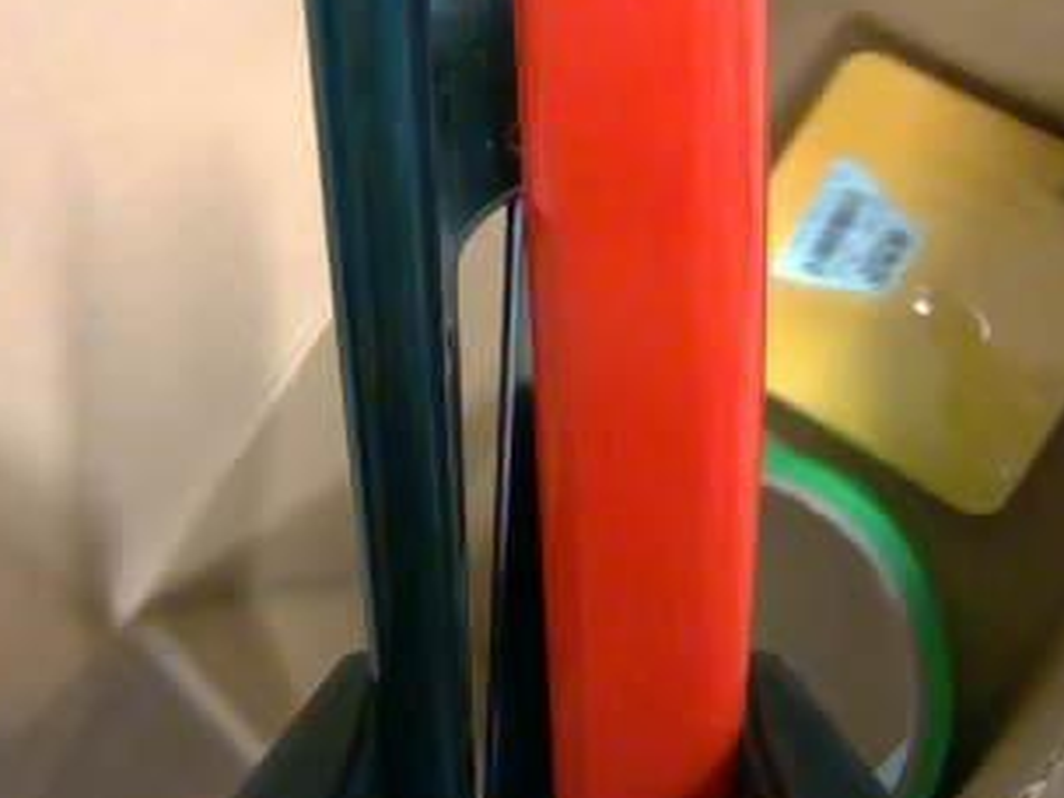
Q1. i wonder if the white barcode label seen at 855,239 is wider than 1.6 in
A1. Nope.

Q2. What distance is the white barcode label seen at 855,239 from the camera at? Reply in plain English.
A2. From the viewpoint of this photo, the white barcode label seen at 855,239 is 10.0 in away.

